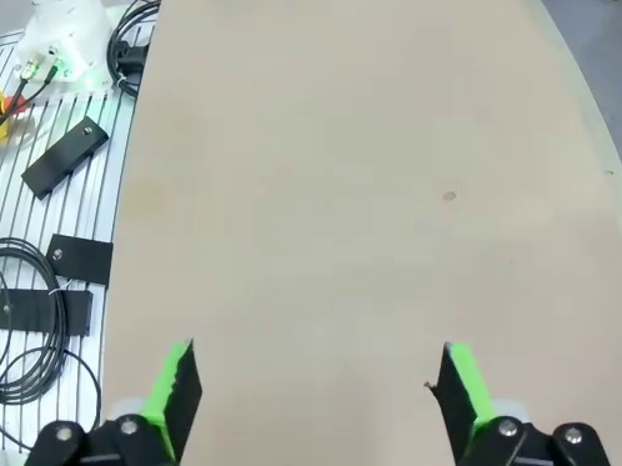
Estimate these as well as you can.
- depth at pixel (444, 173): 48.2 cm
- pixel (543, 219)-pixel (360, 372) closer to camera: Pixel (360, 372)
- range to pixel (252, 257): 43.0 cm
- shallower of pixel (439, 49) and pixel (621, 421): Pixel (621, 421)
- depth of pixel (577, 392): 39.0 cm
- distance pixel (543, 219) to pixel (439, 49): 27.2 cm
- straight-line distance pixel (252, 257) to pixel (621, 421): 44.3 cm
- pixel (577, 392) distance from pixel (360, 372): 23.9 cm
